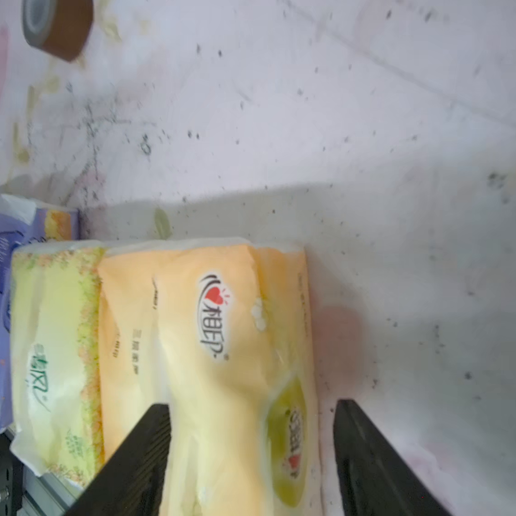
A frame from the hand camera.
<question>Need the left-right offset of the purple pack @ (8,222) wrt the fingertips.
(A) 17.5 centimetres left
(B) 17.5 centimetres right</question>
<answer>A</answer>
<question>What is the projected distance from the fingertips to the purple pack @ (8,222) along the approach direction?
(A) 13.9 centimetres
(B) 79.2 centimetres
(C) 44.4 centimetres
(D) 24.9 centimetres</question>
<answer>A</answer>
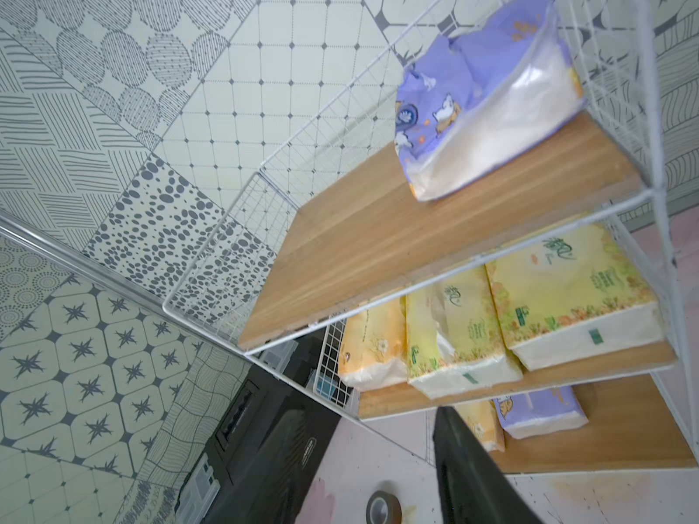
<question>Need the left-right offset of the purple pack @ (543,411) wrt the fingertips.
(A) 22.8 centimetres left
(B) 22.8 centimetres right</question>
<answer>B</answer>
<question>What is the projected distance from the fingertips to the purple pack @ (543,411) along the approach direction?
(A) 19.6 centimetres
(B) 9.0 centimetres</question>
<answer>A</answer>
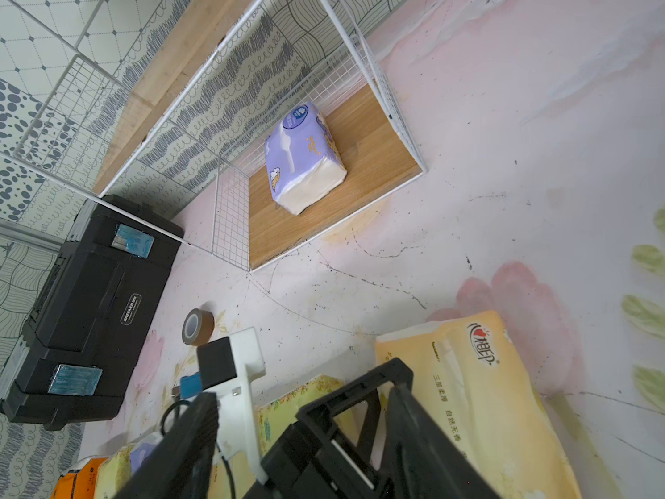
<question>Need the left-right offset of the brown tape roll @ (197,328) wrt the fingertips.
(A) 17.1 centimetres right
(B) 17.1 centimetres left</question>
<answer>B</answer>
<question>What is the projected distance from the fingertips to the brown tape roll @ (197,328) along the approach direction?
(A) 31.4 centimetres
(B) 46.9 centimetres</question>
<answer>A</answer>
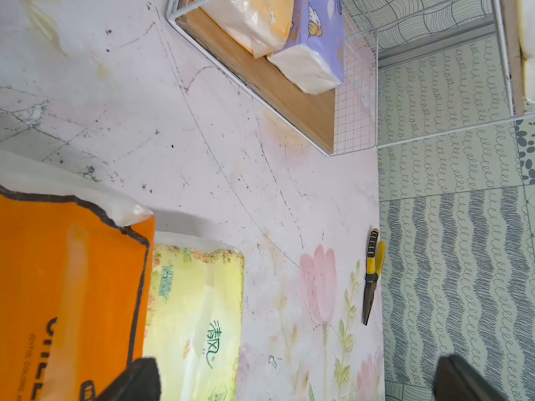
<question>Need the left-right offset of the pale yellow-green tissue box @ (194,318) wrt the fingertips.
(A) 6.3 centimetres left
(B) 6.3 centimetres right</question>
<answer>A</answer>
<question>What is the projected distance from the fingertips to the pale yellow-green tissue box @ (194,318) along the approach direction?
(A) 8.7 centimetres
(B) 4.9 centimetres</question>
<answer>A</answer>
